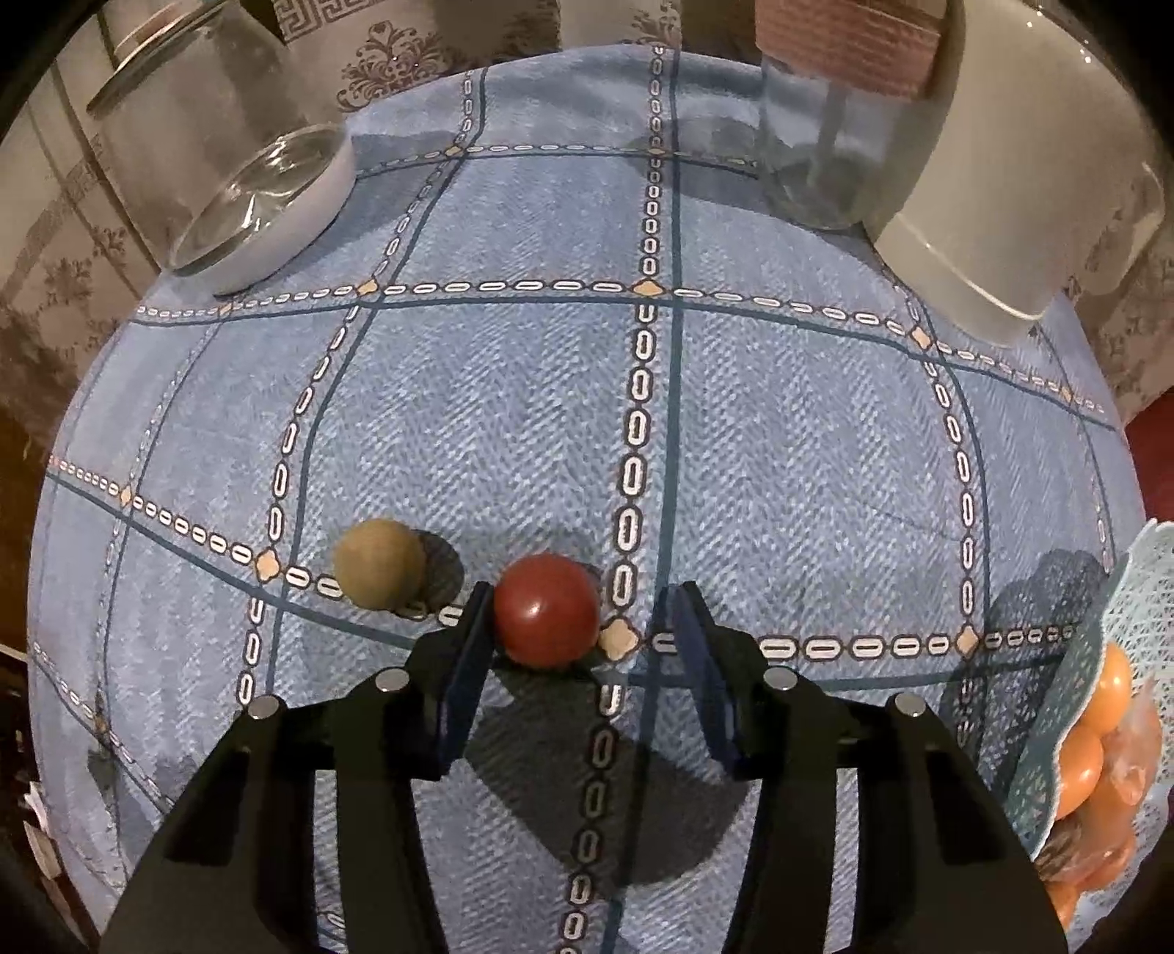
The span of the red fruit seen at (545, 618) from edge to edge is 2.6 centimeters.
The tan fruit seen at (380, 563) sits 11.3 centimeters from the camera.
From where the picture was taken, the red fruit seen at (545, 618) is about 10.4 centimeters away.
